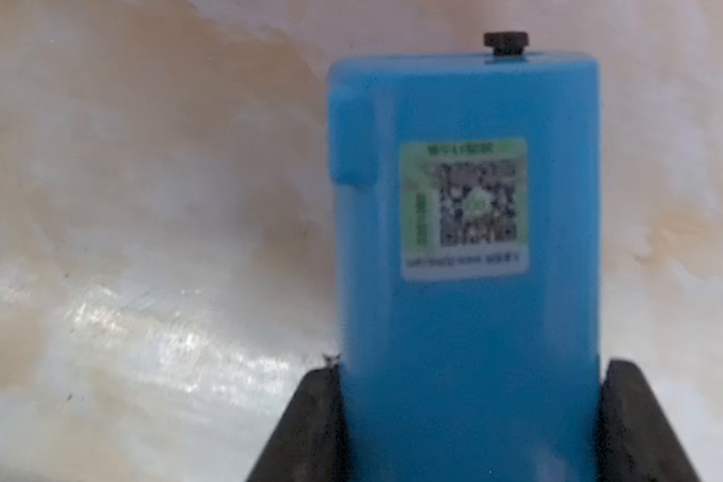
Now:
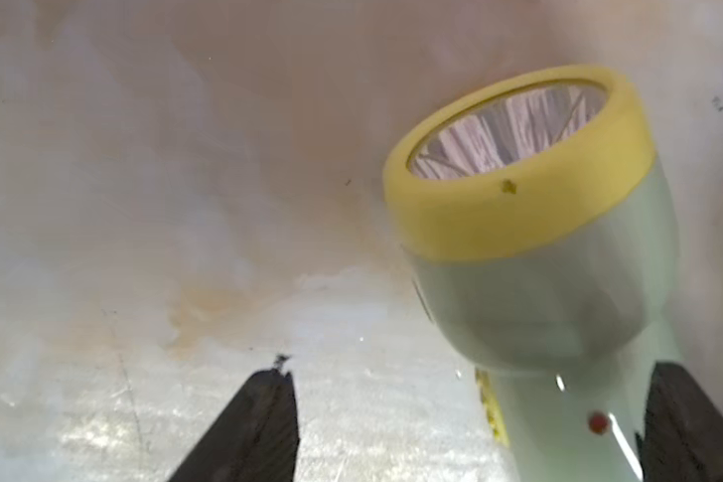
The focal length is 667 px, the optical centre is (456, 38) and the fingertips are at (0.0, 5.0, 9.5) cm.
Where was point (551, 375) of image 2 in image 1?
out of view
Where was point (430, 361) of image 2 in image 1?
out of view
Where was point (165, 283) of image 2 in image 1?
[647, 203]
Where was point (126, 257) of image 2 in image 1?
[618, 173]
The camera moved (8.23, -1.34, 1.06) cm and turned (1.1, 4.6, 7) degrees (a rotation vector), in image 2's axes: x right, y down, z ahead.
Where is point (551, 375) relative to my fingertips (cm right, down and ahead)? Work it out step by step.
Same point in image 1: out of view, so can't triangulate
Depth by eye: about 10.4 cm
Right of the camera: about 1.5 cm
Down from the camera: about 4.9 cm
Offset = (right, down, depth) - fingertips = (1.5, 4.9, 10.4) - (0.0, 5.0, 9.5) = (1.5, -0.1, 0.9) cm
Would closing now pinch that exact spot? maybe
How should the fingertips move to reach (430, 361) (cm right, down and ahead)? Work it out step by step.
Same point in image 1: out of view, so can't triangulate
Depth by eye: about 13.3 cm
Right of the camera: about -0.5 cm
Down from the camera: about 6.1 cm
Offset = (right, down, depth) - fingertips = (-0.5, 6.1, 13.3) - (0.0, 5.0, 9.5) = (-0.5, 1.1, 3.8) cm
Would closing now pinch that exact spot? no
